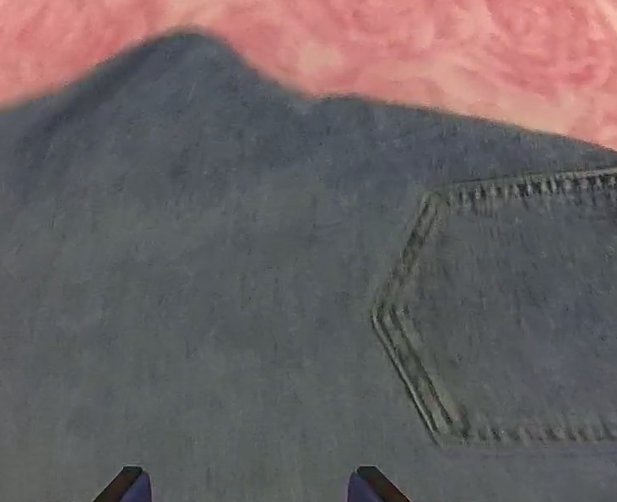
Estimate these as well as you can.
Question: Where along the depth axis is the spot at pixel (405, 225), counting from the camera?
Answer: 26.7 cm

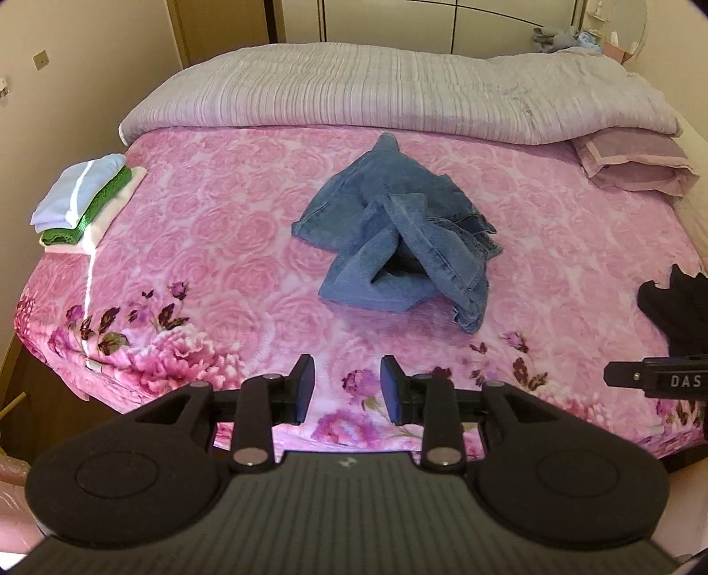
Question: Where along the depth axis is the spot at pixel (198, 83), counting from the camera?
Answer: 81.9 cm

